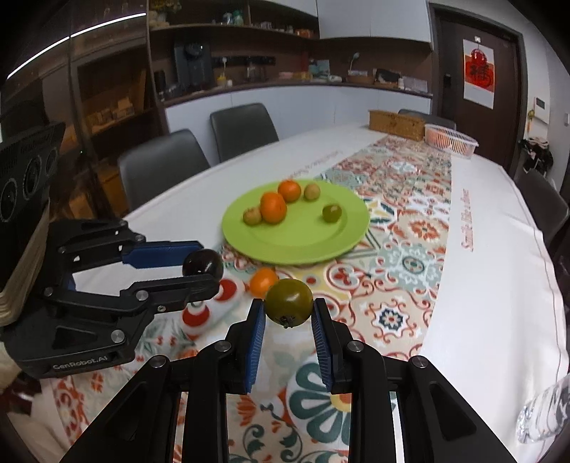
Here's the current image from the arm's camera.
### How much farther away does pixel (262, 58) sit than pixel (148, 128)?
roughly 45.3 cm

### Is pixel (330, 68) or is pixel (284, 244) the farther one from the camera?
pixel (330, 68)

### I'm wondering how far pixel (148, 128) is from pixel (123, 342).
roughly 130.8 cm

